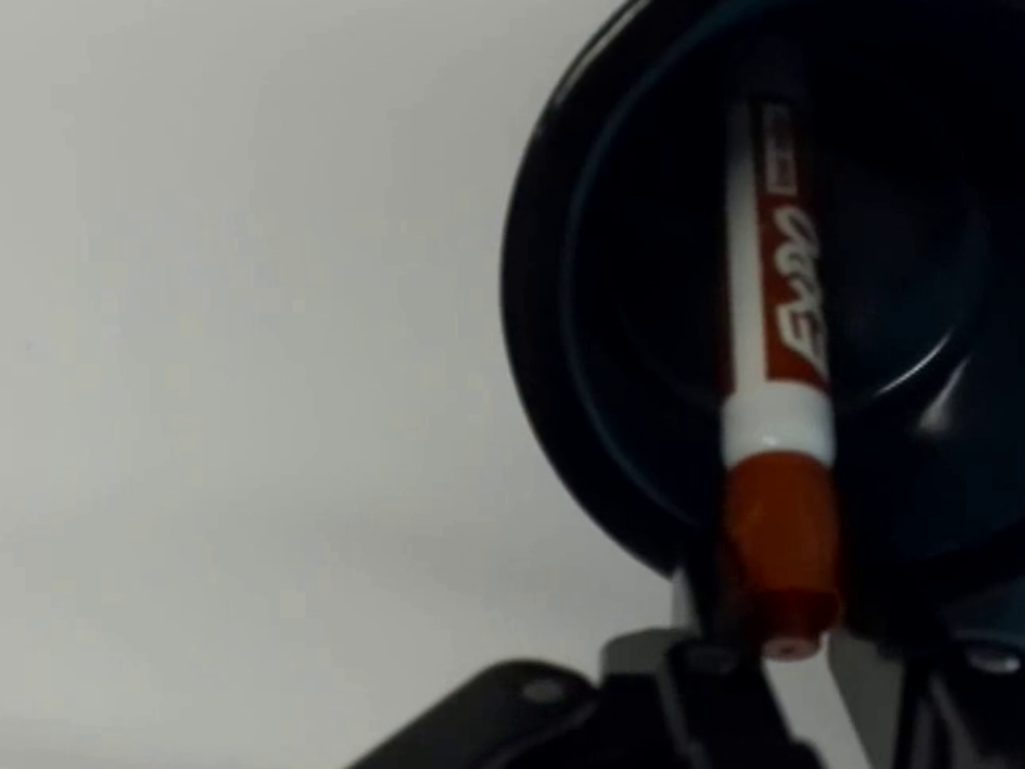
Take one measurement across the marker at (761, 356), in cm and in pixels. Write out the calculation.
Physical size ≈ 1.5 cm
Edges: (724, 358), (825, 353)
Size in pixels = √((825 − 724)² + (358 − 353)²) = 101 px
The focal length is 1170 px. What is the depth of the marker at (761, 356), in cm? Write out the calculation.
Depth = focal length × physical size / size in pixels = 1170 × 1.5 / 101 = 17.4 cm
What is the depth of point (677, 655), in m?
0.130
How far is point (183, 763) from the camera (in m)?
0.294
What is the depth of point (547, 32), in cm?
23.9
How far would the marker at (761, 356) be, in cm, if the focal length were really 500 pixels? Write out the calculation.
Depth = focal length × physical size / size in pixels = 500 × 1.5 / 101 = 7.4 cm
